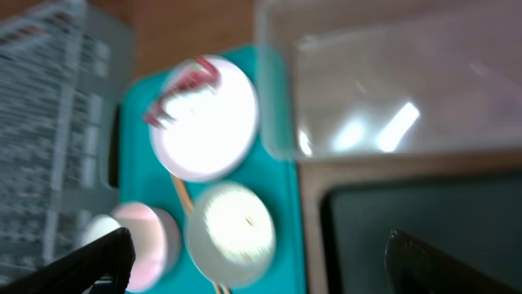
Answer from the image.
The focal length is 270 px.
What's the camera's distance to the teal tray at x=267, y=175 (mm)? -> 361 mm
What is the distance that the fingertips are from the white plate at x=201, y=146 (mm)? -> 322 mm
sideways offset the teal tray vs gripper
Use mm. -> right by 10 mm
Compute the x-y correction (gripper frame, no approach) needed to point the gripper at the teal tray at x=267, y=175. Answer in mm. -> right by 10 mm, down by 115 mm
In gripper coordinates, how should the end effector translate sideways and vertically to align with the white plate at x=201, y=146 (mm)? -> left by 88 mm, down by 97 mm
